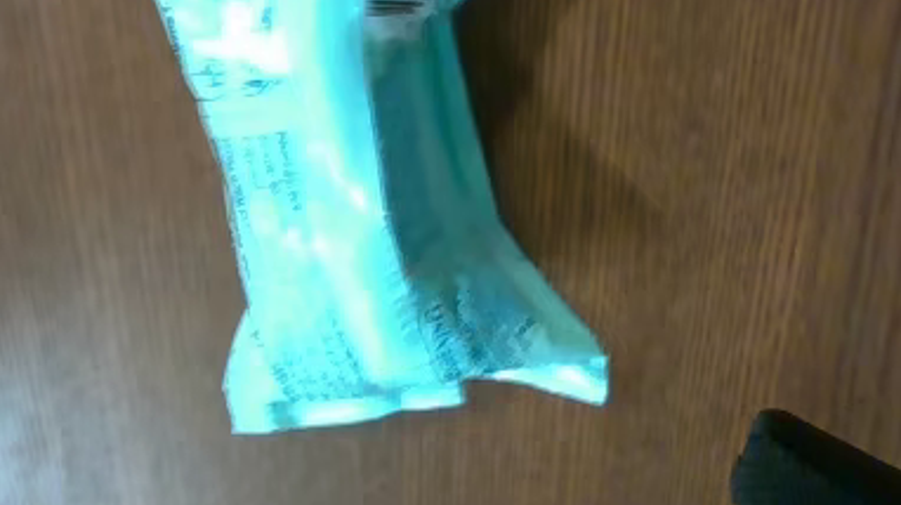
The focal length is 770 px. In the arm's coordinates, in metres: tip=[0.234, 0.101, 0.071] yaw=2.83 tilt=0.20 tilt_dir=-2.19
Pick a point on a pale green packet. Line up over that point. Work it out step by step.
Pale green packet: at (402, 303)
Spot straight below the gripper: (346, 326)
Error right in the picture ≈ 0.009 m
Error up in the picture ≈ 0.004 m
Picture right, in the arm's axes = (cos(yaw), sin(yaw)) = (cos(2.83), sin(2.83)) = (-0.952, 0.307)
Picture up, in the arm's axes = (-sin(yaw), cos(yaw)) = (-0.307, -0.952)
Move = error right · picture right + error up · picture up = 0.009 · (-0.952, 0.307) + 0.004 · (-0.307, -0.952) = (-0.010, -0.001) m
Target = tip + move = (0.234, 0.101) + (-0.010, -0.001) = (0.224, 0.100) m
Distance to move = √((-0.010)² + (-0.001)²) = 0.010 m
Lined up before the move (within 0.02 m)? 0.010 < 0.02, so yes
